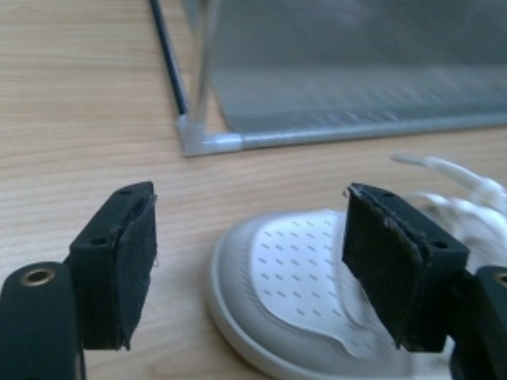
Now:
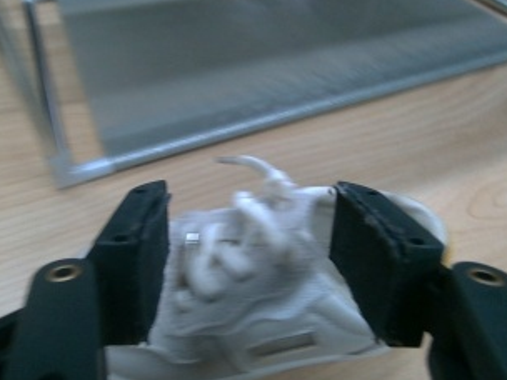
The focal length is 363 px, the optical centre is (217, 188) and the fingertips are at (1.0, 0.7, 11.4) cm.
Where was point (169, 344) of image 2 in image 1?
[349, 335]
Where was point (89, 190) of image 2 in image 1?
[214, 163]
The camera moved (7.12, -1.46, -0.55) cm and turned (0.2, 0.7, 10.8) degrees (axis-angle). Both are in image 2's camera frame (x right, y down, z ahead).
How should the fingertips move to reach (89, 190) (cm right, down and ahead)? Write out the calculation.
Match in image 1: (214, 163)
Lens distortion: small
With the camera's turn undone = (214, 163) rotated by (-0.2, -0.7, -10.8) degrees = (205, 166)
Disparity in x = 205 - 89 = 116 px
Pixels from centre = 205 - 217 = -12 px
Depth = (focal length * move right - pixels from centre * move ahead) / disparity = (363 * 7.12 - (-12) * (-0.55)) / 116 = (2584.56 - 6.6) / 116 = 2577.96 / 116 = 22.2 cm
Right of the camera = (x - centre x) * depth / focal length = (89 - 217) * 22.2 / 363 = -7.8 cm
Down from the camera = (y - centre y) * depth / focal length = (190 - 188) * 22.2 / 363 = 0.1 cm
Offset = (right, down, depth) - fingertips = (-7.8, 0.1, 22.2) - (1.0, 0.7, 11.4) = (-8.8, -0.6, 10.8) cm
Between the fingers? no
